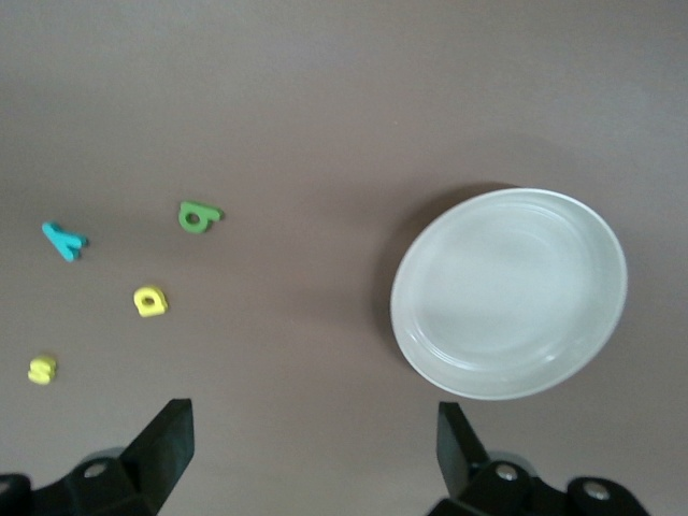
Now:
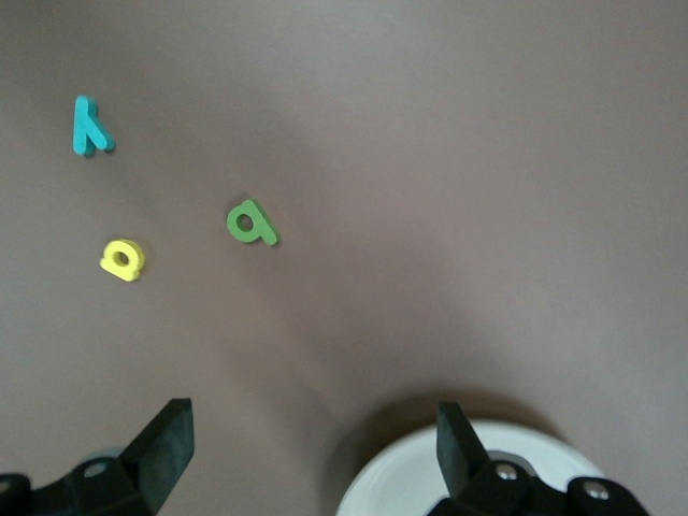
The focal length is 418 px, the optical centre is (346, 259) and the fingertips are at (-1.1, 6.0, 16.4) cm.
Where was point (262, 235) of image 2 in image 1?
[209, 217]
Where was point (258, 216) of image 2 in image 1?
[196, 208]
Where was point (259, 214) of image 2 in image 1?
[196, 206]
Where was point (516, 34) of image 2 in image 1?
out of view
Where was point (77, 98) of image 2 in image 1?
[42, 226]
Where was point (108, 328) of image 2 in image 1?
[179, 350]
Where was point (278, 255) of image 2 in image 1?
[230, 222]
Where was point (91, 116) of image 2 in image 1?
[58, 231]
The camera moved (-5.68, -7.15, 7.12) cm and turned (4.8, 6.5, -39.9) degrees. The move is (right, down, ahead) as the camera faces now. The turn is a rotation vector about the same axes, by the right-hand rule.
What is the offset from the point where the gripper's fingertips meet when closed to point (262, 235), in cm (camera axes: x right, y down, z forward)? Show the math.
Same point in image 1: (209, 217)
Lens distortion: small
With the camera's turn undone = (209, 217) rotated by (-4.8, -6.5, 39.9) degrees = (210, 153)
Parallax in y = 153 - 235 = -82 px
Pixels from centre = 153 - 259 = -106 px
Depth = (focal length · move down - pixels from centre · move ahead) / parallax = (418 · (-7.15) - (-106) · 7.12) / (-82) = (-2988.7 - (-754.72)) / (-82) = -2233.98 / (-82) = 27.2 cm
Right of the camera = (x - centre x) · depth / focal length = (262 - 346) · 27.2 / 418 = -5.5 cm
Down from the camera = (y - centre y) · depth / focal length = (235 - 259) · 27.2 / 418 = -1.6 cm
Offset = (right, down, depth) - fingertips = (-5.5, -1.6, 27.2) - (-1.1, 6.0, 16.4) = (-4.4, -7.6, 10.8) cm
Would closing now pinch that exact spot? no
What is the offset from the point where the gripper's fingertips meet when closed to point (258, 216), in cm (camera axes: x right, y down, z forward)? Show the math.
Same point in image 1: (196, 208)
Lens distortion: small
With the camera's turn undone = (196, 208) rotated by (-4.8, -6.5, 39.9) degrees = (206, 137)
Parallax in y = 137 - 216 = -79 px
Pixels from centre = 137 - 259 = -122 px
Depth = (focal length · move down - pixels from centre · move ahead) / parallax = (418 · (-7.15) - (-122) · 7.12) / (-79) = (-2988.7 - (-868.64)) / (-79) = -2120.06 / (-79) = 26.8 cm
Right of the camera = (x - centre x) · depth / focal length = (258 - 346) · 26.8 / 418 = -5.6 cm
Down from the camera = (y - centre y) · depth / focal length = (216 - 259) · 26.8 / 418 = -2.8 cm
Offset = (right, down, depth) - fingertips = (-5.6, -2.8, 26.8) - (-1.1, 6.0, 16.4) = (-4.5, -8.8, 10.4) cm
Would closing now pinch that exact spot? no
